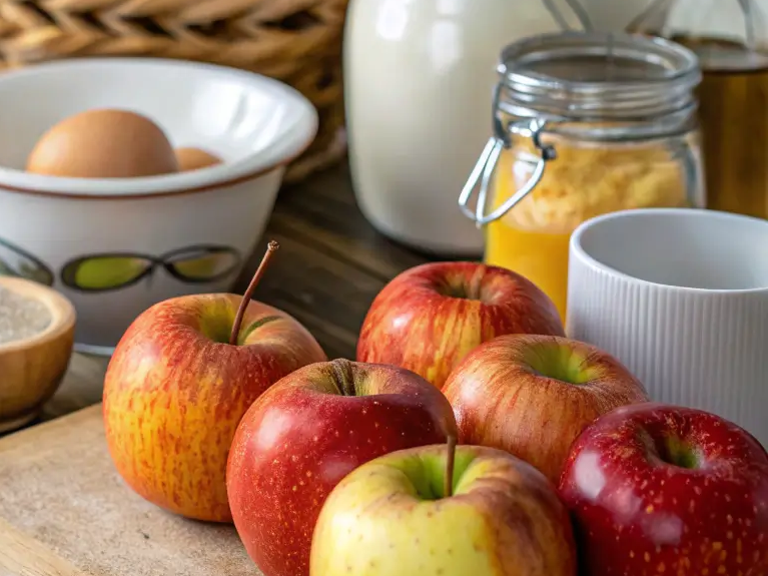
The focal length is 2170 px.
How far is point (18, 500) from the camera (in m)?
0.786
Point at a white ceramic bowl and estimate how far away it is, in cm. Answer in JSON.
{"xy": [117, 212], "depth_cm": 88.8}
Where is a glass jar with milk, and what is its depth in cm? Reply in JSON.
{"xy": [450, 30], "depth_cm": 95.0}
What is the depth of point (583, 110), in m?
0.855
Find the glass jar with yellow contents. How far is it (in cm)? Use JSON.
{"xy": [582, 145], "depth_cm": 86.7}
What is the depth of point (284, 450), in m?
0.696
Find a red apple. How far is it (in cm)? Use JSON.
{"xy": [195, 393], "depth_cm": 74.3}
